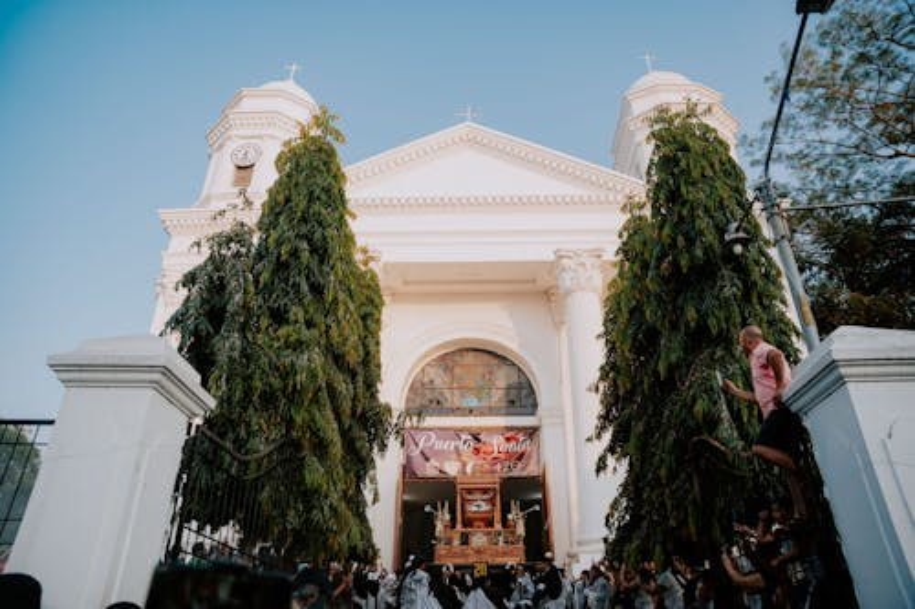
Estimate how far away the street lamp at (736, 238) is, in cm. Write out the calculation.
Endpoints: (727, 226), (744, 250)
True size ≈ 32.8 cm
Apparent size = sqrt((744 - 727)^2 + (250 - 226)^2) = 29 px
Focal length ≈ 560 px
Depth = focal length * true size / apparent size = 560 * 32.8 / 29 = 633.4 cm
